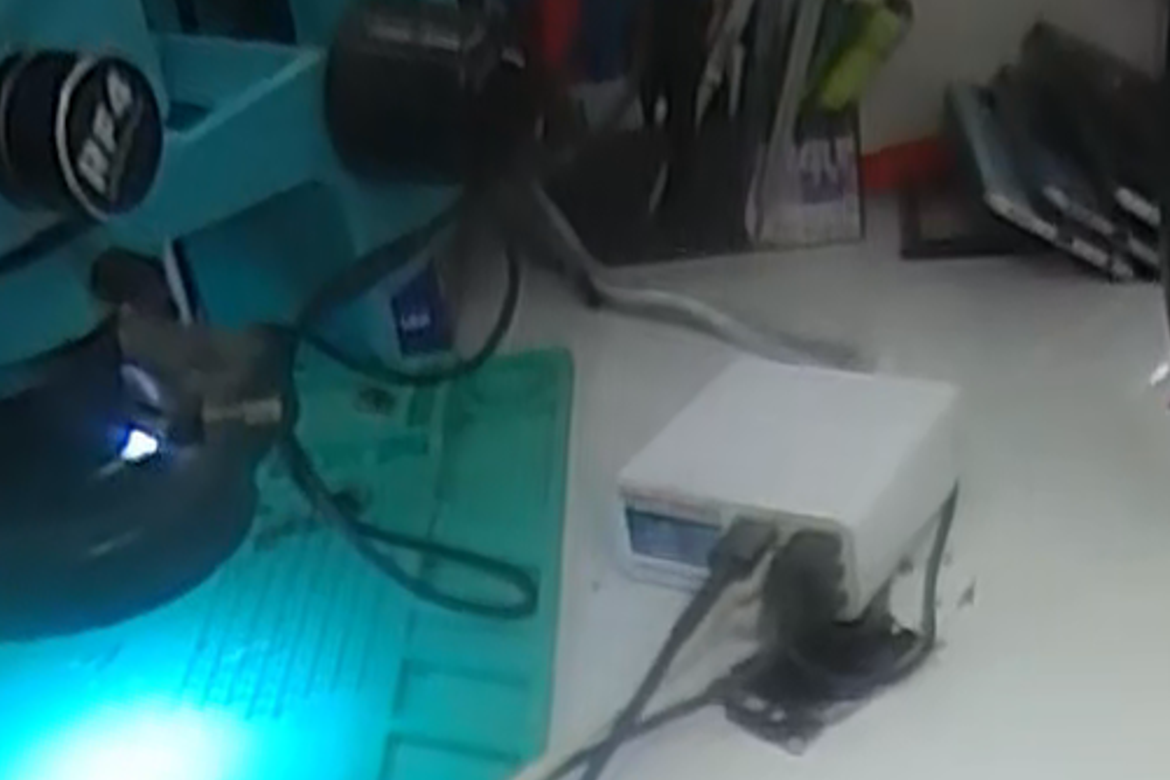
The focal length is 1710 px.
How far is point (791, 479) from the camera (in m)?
0.551
